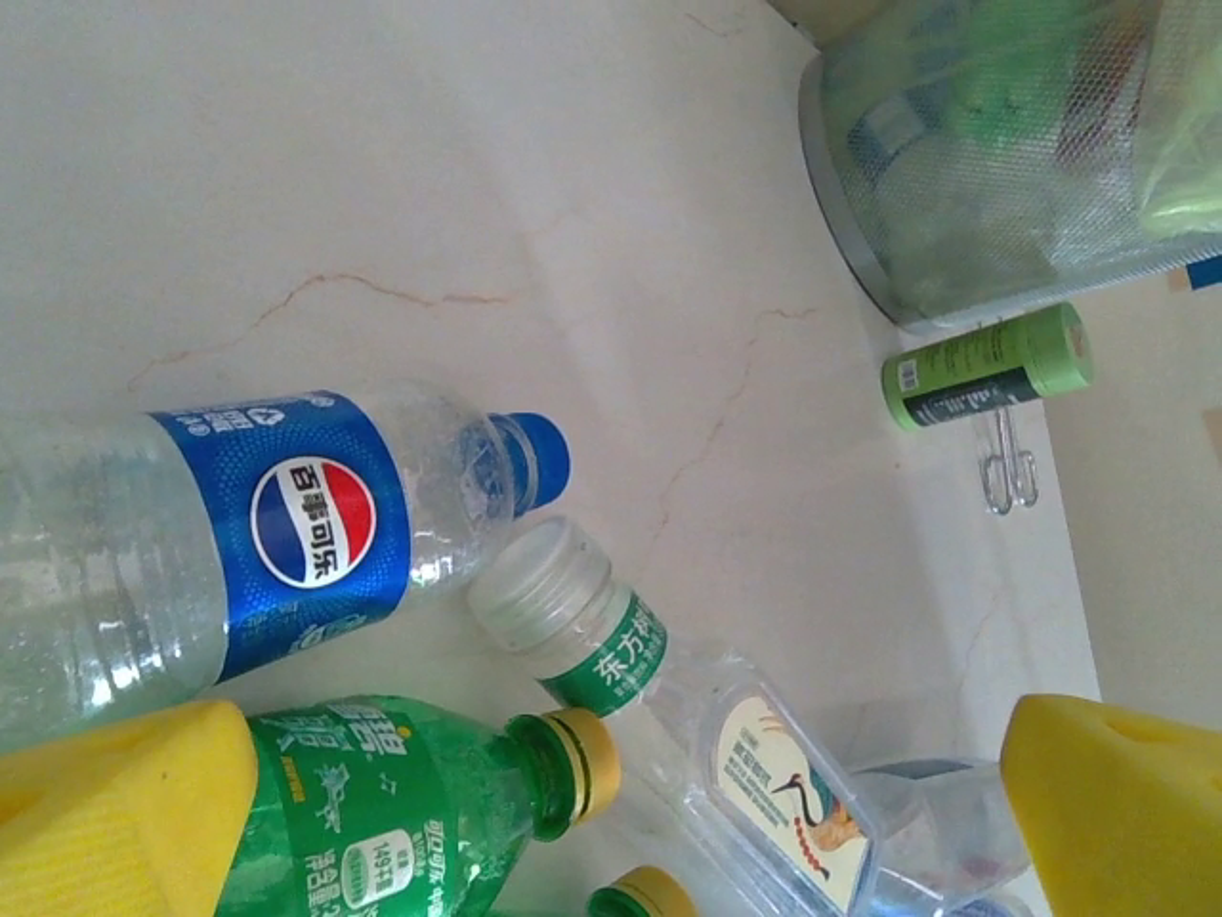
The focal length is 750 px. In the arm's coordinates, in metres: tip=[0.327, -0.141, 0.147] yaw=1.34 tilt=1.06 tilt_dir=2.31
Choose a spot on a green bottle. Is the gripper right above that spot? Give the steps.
Green bottle: pixel (382, 803)
Spot straight below the gripper: (336, 735)
Error right in the image ≈ 0.007 m
Error up in the image ≈ -0.012 m
Image right, in the arm's axes = (cos(yaw), sin(yaw)) = (cos(1.34), sin(1.34)) = (0.229, 0.973)
Image up, in the arm's axes = (-sin(yaw), cos(yaw)) = (-0.973, 0.229)
Move = error right × image right + error up × image up = 0.007 × (0.229, 0.973) + (-0.012) × (-0.973, 0.229) = (0.013, 0.004) m
Target = tip + move = (0.327, -0.141) + (0.013, 0.004) = (0.340, -0.137) m
Distance to move = √(0.013² + 0.004²) = 0.014 m
Lined up (within 0.02 m)? 0.014 < 0.02, so yes
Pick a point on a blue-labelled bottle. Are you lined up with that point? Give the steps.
Blue-labelled bottle: pixel (230, 554)
Spot straight below the gripper: (336, 735)
Error right in the image ≈ -0.027 m
Error up in the image ≈ 0.032 m
Image right, in the arm's axes = (cos(yaw), sin(yaw)) = (cos(1.34), sin(1.34)) = (0.229, 0.973)
Image up, in the arm's axes = (-sin(yaw), cos(yaw)) = (-0.973, 0.229)
Move = error right × image right + error up × image up = -0.027 × (0.229, 0.973) + 0.032 × (-0.973, 0.229) = (-0.037, -0.019) m
Target = tip + move = (0.327, -0.141) + (-0.037, -0.019) = (0.290, -0.160) m
Distance to move = √((-0.037)² + (-0.019)²) = 0.042 m
Lined up (within 0.02 m)? 0.042 ≥ 0.02, so no
